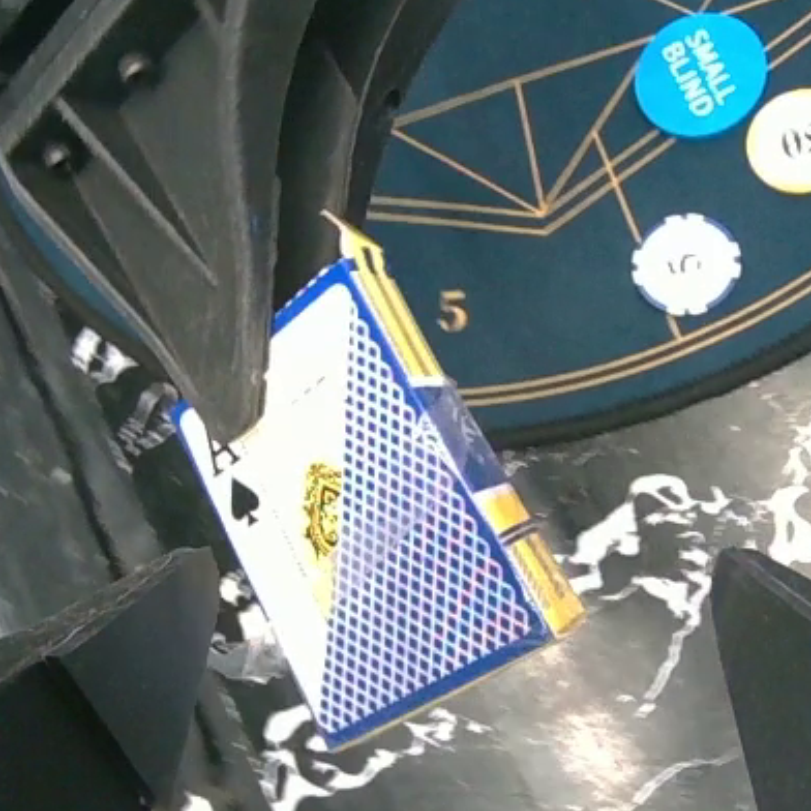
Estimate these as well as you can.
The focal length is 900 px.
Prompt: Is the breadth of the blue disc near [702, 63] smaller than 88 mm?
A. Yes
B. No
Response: A

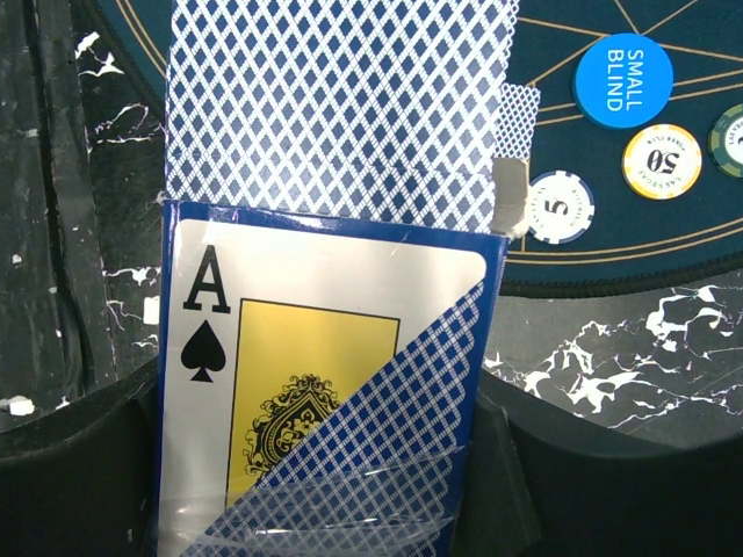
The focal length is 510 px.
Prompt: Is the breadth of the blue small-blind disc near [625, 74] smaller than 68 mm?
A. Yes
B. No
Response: A

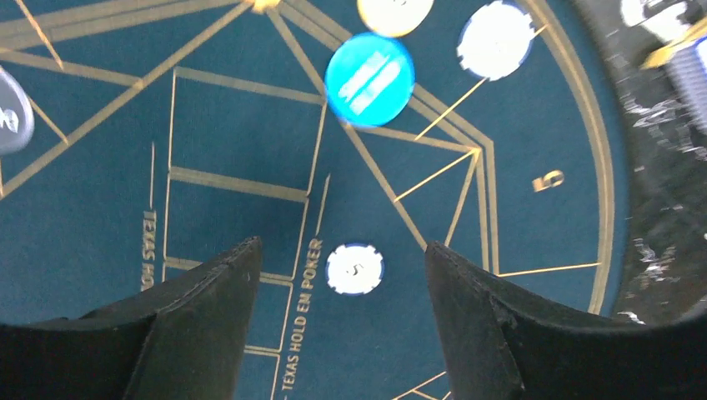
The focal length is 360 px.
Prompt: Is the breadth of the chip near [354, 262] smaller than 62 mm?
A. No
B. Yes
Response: B

